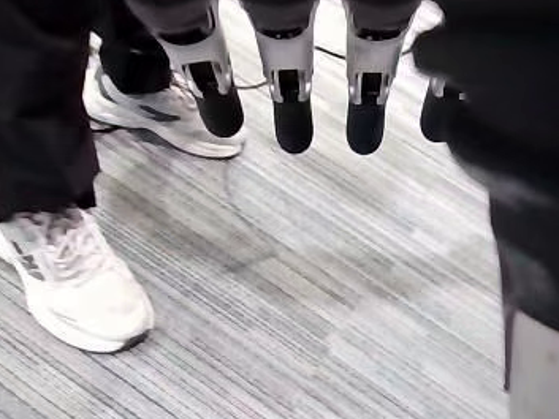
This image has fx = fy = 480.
Question: How far is the spot at pixel (296, 49) from me, looking through this camera in inches? Roughly is fine. Just the number.
Answer: 6

Question: Give me the depth of the spot at pixel (344, 416). Give it in inches. Roughly is fine. Just the number.
Answer: 23

Question: the depth at the spot at pixel (132, 304) in inches? Roughly is fine. Just the number.
Answer: 23

Question: Give the depth of the spot at pixel (165, 388) relative to the camera. Give it in inches. Roughly is fine. Just the number.
Answer: 22

Question: Less than 10 inches between the lens and the spot at pixel (32, 56)? Yes or no?
Answer: No.

Question: Need depth of the spot at pixel (334, 366) from the camera. Give it in inches. Roughly is fine. Just the number.
Answer: 24

